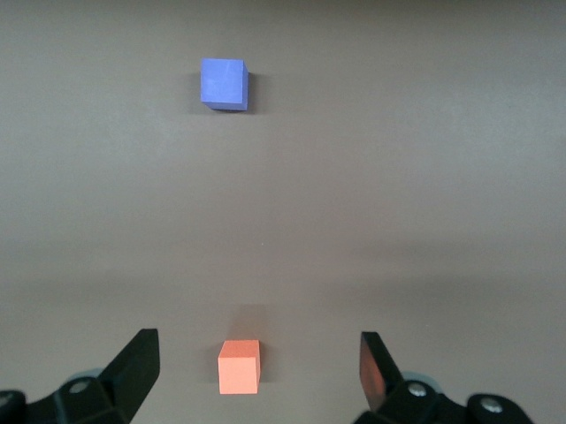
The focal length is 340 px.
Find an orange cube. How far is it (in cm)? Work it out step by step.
Position in the image: (240, 367)
Opposite edges: (217, 367), (260, 367)
Size in pixels = 260 - 217 = 43 px
Physical size ≈ 6.7 cm
Depth = focal length × physical size / size in pixels = 340 × 6.7 / 43 = 53.0 cm
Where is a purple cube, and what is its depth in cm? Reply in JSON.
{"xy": [225, 84], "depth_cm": 47.6}
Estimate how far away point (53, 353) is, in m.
0.594
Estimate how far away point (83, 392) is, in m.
0.103
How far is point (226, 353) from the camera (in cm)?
55.3
